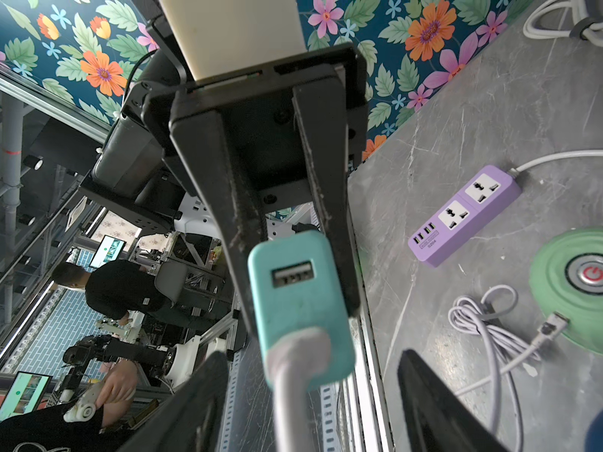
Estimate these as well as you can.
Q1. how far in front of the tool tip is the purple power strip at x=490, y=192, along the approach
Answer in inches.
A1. 10.4 inches

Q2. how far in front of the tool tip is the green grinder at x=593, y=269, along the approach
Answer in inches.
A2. 3.5 inches

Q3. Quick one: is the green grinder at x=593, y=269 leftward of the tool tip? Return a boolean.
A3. False

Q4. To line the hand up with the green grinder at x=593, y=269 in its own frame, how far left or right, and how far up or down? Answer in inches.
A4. Right 8.2 inches and down 1.0 inches

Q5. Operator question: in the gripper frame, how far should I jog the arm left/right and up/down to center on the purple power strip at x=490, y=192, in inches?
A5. Right 9.8 inches and down 1.4 inches

